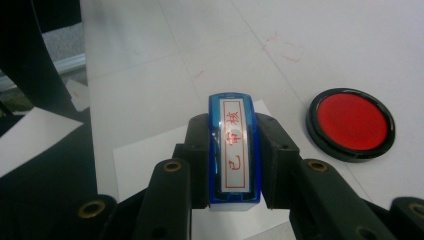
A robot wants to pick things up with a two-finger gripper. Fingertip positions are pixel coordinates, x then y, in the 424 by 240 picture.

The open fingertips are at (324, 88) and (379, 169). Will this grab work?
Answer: Yes

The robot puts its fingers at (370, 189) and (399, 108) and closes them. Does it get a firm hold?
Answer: No

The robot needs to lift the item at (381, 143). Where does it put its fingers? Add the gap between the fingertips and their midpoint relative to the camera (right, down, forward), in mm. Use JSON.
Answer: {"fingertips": [[305, 94], [393, 163]], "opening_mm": 90, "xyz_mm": [119, 6, 193]}

